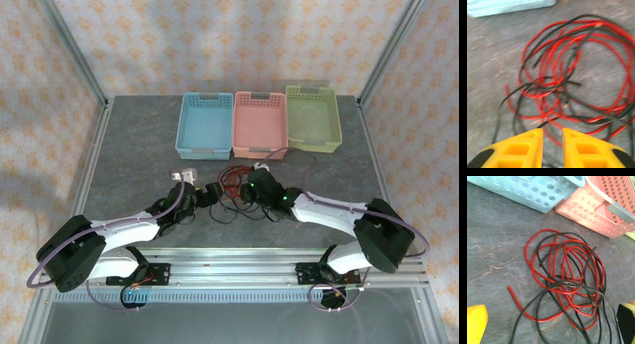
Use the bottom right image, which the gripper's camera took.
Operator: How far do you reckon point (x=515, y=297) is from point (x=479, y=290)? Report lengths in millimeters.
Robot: Around 38 mm, point to point.
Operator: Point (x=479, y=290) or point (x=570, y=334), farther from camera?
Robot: Point (x=570, y=334) is deeper.
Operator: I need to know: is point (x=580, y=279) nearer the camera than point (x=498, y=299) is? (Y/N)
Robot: N
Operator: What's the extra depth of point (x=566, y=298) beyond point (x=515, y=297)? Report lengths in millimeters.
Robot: Roughly 34 mm.
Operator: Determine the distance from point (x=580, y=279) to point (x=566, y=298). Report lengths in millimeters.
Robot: Around 35 mm, point to point.
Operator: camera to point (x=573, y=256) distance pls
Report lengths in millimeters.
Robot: Roughly 249 mm.
